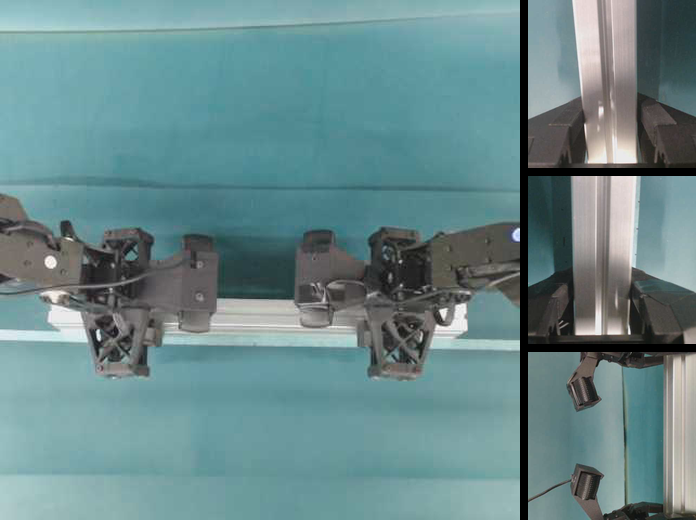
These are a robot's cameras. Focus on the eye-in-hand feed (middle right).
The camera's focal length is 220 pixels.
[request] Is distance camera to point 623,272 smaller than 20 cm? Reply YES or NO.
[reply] YES.
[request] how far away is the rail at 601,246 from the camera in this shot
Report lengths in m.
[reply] 0.117 m, roughly.
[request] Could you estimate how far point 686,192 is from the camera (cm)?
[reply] 15.4 cm, roughly.
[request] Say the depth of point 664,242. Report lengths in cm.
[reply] Roughly 16.4 cm from the viewpoint.
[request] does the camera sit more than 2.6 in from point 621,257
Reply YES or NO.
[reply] YES.
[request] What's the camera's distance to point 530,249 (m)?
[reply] 0.159 m.
